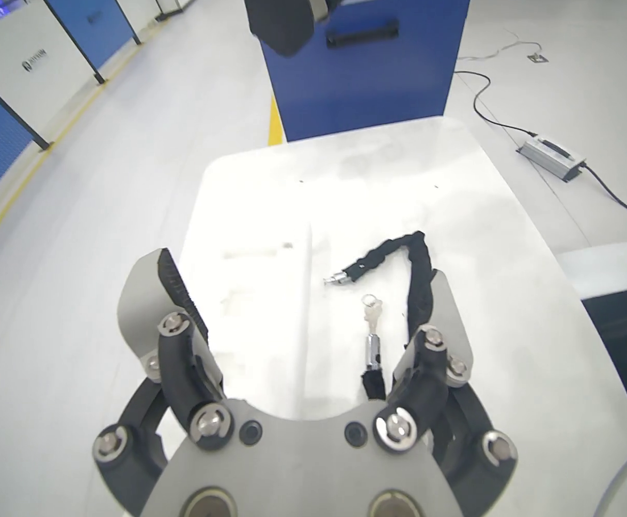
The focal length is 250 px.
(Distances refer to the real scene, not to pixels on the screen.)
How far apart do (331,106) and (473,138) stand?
12.53 inches

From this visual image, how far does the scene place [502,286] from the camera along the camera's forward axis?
1.105 ft

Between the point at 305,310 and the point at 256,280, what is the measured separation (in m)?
0.086

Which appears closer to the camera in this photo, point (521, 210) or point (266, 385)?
point (266, 385)

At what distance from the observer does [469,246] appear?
1.235ft

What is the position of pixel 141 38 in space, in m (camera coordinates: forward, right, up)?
(3.814, -2.942, 3.770)

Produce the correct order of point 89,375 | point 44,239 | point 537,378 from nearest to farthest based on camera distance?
point 537,378
point 89,375
point 44,239

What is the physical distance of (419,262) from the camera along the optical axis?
0.359 m

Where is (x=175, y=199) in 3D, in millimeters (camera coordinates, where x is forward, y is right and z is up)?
(1500, -864, 367)

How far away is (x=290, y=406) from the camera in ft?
0.853

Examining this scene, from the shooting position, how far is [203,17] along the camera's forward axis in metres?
3.871

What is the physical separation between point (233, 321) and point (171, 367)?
279mm

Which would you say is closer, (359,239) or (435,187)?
(359,239)

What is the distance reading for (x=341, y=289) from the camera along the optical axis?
37.1 cm

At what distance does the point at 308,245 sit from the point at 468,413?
1.087ft

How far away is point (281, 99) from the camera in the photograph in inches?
22.70

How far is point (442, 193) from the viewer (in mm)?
438
